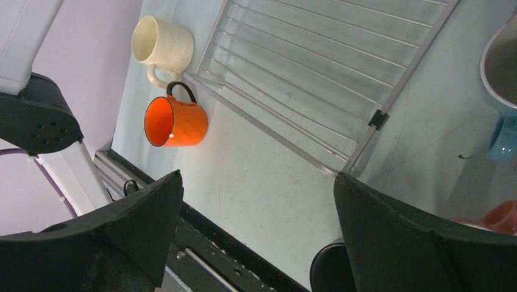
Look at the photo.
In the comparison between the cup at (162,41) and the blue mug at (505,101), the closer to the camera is the blue mug.
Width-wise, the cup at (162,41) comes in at 12.0 centimeters.
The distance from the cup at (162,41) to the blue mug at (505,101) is 49.7 centimeters.
